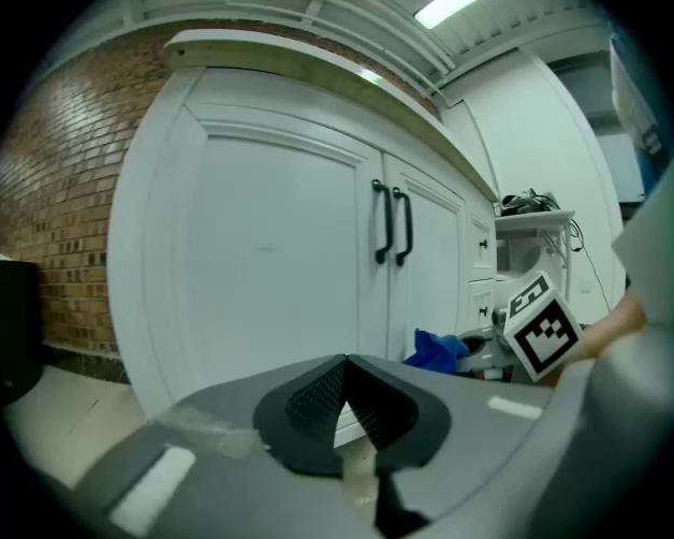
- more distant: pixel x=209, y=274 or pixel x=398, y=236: pixel x=398, y=236
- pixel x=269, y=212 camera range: 15.7 centimetres
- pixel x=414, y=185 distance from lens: 25.5 centimetres
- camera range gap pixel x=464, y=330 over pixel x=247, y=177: 19.9 centimetres
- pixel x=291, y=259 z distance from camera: 16.8 centimetres
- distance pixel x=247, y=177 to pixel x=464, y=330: 53.4 centimetres
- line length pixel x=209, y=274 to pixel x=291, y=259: 8.2 centimetres
